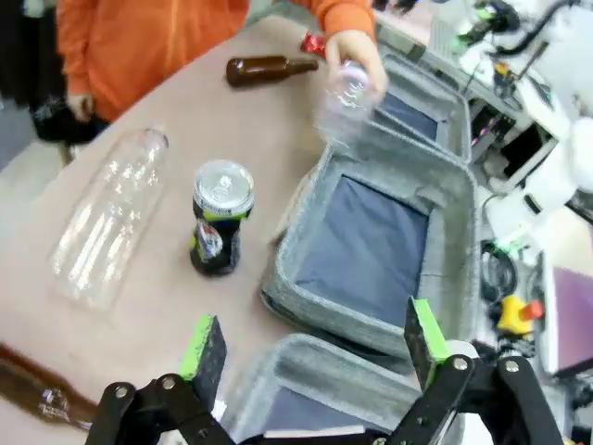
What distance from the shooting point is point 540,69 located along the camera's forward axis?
206.2 centimetres

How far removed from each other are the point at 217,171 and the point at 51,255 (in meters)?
0.232

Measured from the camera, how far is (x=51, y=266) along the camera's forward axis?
0.313m

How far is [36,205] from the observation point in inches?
13.39

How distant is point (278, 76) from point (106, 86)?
406 millimetres

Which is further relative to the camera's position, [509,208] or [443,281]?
[509,208]

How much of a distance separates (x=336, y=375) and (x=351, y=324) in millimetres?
53

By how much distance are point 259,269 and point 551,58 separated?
302.6cm

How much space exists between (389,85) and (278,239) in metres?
0.507

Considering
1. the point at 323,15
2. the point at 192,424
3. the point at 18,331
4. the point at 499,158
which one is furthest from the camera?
the point at 499,158

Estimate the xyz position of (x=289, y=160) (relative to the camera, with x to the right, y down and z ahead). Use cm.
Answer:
(-1.1, -10.2, 50.9)

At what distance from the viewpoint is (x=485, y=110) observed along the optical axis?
5.479 ft

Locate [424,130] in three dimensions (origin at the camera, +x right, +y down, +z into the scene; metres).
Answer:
(0.277, -0.210, 0.671)

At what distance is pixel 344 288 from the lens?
41.0 cm

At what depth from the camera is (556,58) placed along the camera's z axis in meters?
1.922

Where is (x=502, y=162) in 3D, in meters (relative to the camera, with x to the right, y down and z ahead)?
(1.486, -0.468, 2.083)

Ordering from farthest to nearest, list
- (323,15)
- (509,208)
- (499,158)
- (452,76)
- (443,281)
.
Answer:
(499,158) > (452,76) > (509,208) > (323,15) > (443,281)

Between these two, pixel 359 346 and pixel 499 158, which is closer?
pixel 359 346

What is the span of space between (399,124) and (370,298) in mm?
279

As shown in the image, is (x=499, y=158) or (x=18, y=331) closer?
(x=18, y=331)

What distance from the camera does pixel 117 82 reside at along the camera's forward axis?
2.045ft

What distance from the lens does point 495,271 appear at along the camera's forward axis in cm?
70.2

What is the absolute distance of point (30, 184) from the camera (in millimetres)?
1133
